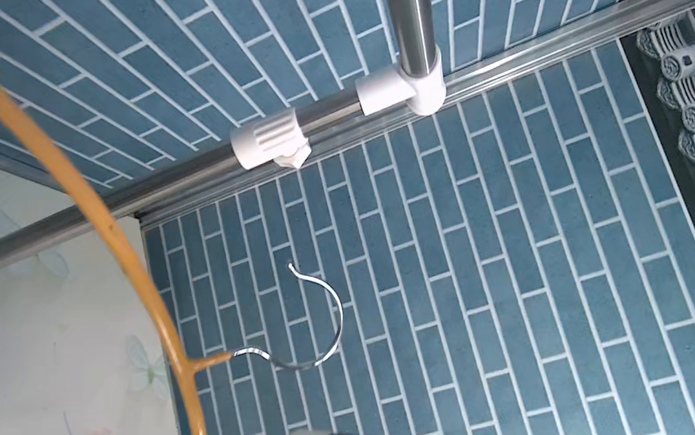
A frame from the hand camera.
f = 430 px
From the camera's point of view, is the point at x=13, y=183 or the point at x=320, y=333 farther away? The point at x=320, y=333 is farther.
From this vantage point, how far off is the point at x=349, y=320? I'd estimate 68.5 centimetres.
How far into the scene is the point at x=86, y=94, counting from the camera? 55.3 centimetres or so.
